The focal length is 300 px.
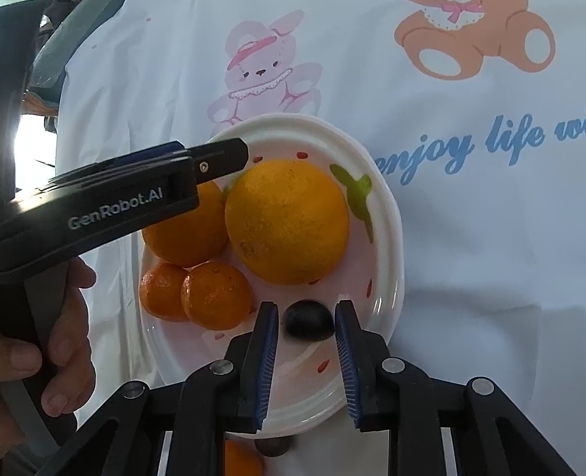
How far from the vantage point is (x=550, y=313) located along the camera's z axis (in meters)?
0.09

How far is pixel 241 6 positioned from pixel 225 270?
11.23 inches

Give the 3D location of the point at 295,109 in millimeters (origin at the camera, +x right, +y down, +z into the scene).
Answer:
(1, -88, 191)

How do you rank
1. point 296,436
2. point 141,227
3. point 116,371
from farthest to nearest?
point 116,371 > point 296,436 > point 141,227

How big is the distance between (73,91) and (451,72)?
0.50m

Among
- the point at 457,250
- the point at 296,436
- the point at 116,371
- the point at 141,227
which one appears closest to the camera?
the point at 141,227

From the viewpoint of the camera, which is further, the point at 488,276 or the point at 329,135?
the point at 329,135

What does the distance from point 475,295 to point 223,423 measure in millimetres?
108

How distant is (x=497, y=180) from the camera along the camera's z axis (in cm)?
11.1

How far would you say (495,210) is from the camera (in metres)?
0.11

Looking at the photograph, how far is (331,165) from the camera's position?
15.7 centimetres

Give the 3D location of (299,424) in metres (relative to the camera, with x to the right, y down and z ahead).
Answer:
(0.002, 0.091, 0.124)

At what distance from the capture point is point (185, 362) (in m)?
0.19

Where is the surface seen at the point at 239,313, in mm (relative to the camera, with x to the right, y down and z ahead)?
(-31, 43, 166)

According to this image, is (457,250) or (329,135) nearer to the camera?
(457,250)

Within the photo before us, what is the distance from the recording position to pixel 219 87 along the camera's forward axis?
0.797 ft

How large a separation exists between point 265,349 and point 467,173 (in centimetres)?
11.6

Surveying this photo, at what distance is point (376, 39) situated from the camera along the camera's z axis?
0.16m

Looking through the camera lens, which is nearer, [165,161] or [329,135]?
[165,161]

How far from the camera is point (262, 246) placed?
0.422 feet

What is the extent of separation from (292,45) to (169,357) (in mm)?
255

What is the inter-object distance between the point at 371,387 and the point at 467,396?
26mm

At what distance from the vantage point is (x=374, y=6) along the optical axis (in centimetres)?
16.2
